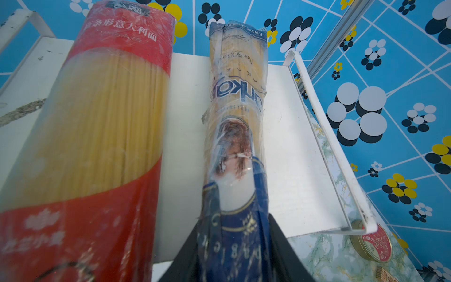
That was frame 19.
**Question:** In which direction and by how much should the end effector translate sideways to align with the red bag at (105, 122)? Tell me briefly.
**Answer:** Best guess: 3.2 inches to the left.

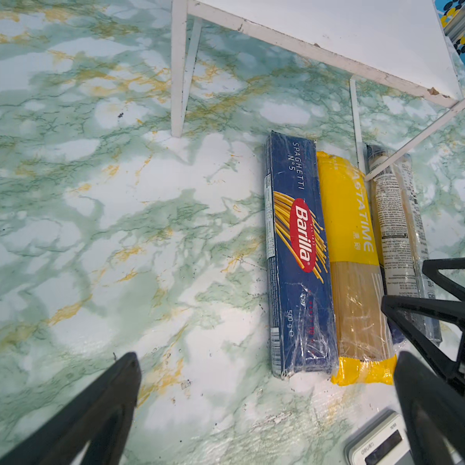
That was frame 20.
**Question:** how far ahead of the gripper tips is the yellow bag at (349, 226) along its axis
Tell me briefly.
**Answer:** 9.1 inches along the approach axis.

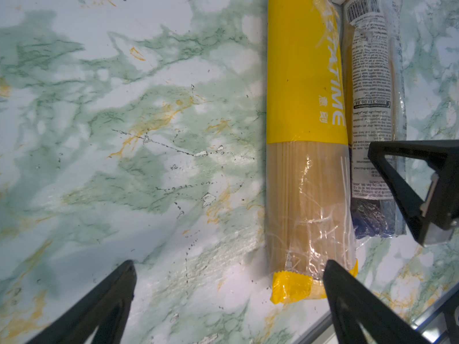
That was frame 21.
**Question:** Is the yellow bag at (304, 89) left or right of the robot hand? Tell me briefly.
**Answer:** It's right for the yellow bag at (304, 89).

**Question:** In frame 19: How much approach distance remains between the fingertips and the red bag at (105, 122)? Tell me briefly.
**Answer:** Something like 1.2 inches.

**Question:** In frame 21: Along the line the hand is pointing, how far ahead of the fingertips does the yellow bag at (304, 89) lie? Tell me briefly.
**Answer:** Roughly 4.2 inches ahead of the tips.

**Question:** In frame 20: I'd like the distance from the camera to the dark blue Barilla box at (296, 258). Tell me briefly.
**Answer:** It's about 11.1 inches away.

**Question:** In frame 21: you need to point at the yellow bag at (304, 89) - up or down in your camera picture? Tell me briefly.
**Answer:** Go up.

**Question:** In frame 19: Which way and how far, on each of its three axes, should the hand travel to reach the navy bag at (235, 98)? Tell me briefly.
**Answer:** Shift 0.1 inches to the right, 2.3 inches up and 1.5 inches forward.

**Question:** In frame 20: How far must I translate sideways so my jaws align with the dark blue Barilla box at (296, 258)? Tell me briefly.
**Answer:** Roughly 1.4 inches to the right.

